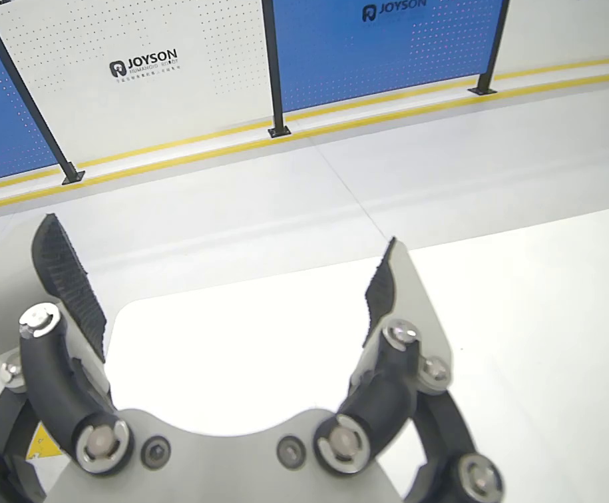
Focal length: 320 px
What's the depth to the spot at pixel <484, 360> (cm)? Around 39.0 centimeters
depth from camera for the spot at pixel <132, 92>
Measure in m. Around 1.627 meters
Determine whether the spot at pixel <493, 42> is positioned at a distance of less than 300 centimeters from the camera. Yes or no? Yes
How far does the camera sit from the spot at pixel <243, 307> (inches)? Around 17.3 inches
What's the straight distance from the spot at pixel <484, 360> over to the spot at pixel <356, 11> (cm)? Around 200.1 centimeters
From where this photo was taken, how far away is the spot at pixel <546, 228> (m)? Around 0.528 meters
